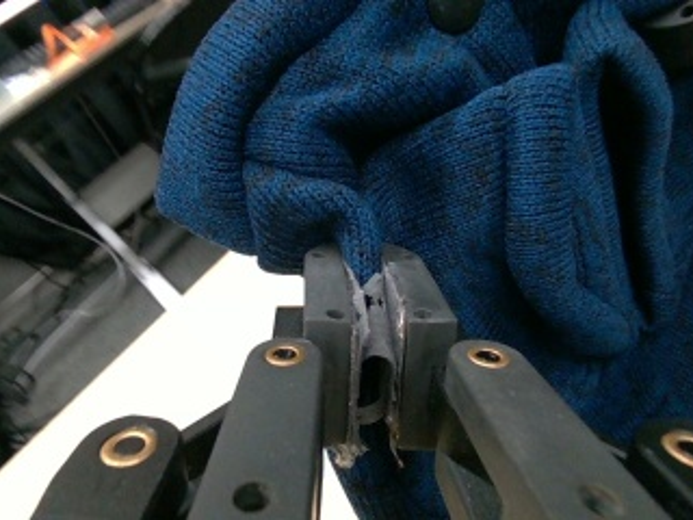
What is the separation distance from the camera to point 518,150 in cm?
12.0

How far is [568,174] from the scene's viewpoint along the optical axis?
0.396 ft

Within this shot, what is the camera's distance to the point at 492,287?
123mm

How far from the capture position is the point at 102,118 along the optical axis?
169.5 cm

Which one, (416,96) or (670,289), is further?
(670,289)

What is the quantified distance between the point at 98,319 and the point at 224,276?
1.574m

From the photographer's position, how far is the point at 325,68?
0.120m

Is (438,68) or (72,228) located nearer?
(438,68)

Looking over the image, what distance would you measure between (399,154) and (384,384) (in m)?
0.056

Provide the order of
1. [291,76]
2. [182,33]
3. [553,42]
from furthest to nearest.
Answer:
1. [182,33]
2. [553,42]
3. [291,76]

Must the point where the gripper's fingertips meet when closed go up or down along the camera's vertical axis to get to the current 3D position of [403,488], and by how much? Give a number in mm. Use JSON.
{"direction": "down", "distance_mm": 40}

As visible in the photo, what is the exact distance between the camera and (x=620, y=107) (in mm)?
131

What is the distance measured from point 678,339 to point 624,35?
4.33 inches

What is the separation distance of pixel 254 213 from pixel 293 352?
0.132 feet

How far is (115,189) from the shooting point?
1519 millimetres

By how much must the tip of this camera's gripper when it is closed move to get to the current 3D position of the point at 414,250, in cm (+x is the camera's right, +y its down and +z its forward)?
(1.5, -1.0, 0.9)

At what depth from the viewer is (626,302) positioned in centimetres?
14.4

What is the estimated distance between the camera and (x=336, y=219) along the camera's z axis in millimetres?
102

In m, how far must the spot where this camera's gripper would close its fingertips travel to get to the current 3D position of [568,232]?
0.057

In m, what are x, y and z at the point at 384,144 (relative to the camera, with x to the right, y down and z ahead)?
(0.009, -0.029, 0.118)

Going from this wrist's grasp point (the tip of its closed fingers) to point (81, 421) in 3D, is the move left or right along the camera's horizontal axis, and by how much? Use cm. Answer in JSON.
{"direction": "left", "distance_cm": 21.9}

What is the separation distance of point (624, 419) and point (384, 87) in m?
0.146

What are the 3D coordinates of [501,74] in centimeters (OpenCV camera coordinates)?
(4.3, -5.2, 13.4)

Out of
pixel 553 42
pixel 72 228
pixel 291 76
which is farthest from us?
pixel 72 228

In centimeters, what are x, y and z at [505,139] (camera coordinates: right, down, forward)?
(4.0, -3.1, 12.2)

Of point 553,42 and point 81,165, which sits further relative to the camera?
point 81,165

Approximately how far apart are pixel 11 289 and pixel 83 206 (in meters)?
0.734
